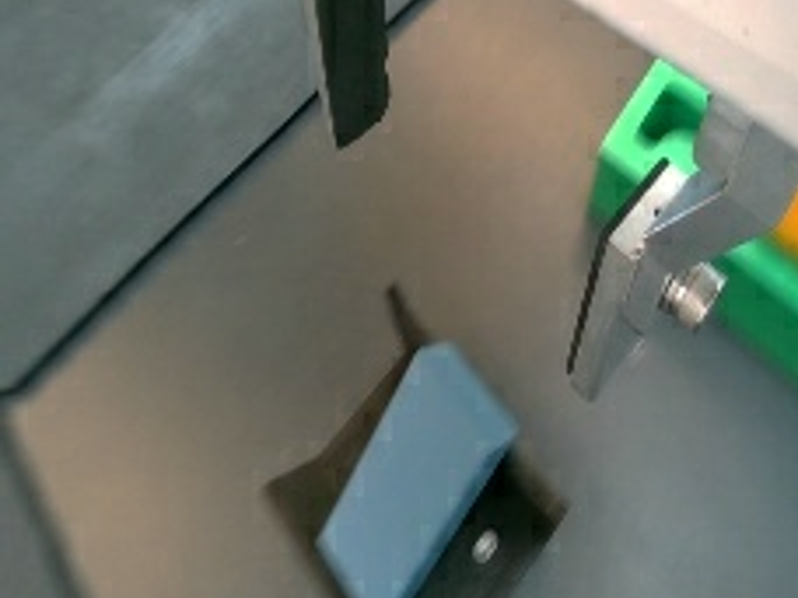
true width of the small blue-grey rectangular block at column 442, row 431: 5.4 cm.
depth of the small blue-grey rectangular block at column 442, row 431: 24.6 cm.
